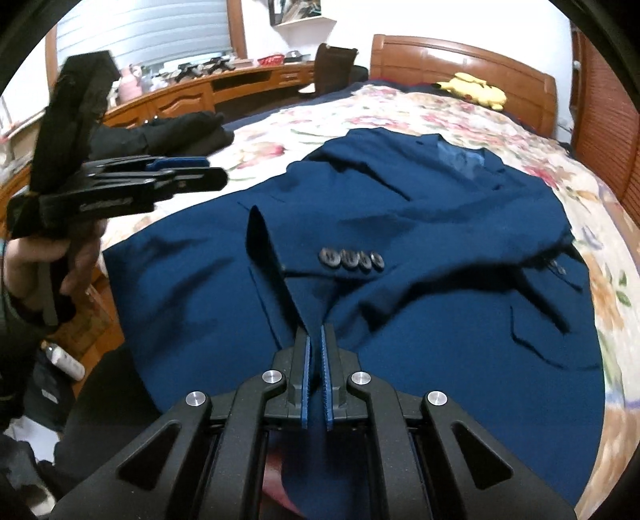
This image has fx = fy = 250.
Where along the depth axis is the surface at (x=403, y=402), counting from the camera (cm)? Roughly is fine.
7 cm
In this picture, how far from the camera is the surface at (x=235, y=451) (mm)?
45 mm
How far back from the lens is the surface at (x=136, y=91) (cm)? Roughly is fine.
82 cm
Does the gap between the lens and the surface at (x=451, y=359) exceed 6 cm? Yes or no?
yes
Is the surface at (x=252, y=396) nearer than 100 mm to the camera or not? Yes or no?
yes
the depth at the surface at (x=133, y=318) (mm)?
160 mm
